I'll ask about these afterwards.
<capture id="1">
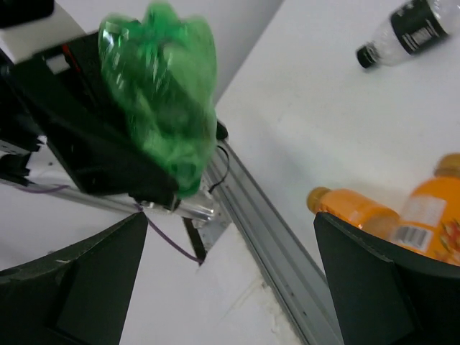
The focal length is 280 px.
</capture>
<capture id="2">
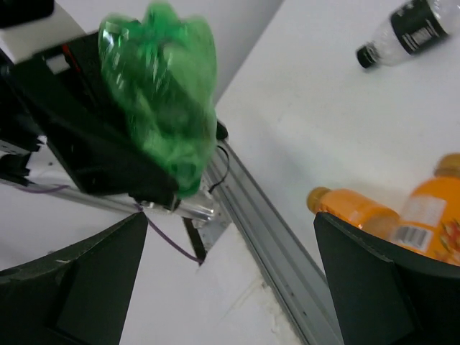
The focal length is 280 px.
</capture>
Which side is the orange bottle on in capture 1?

Right.

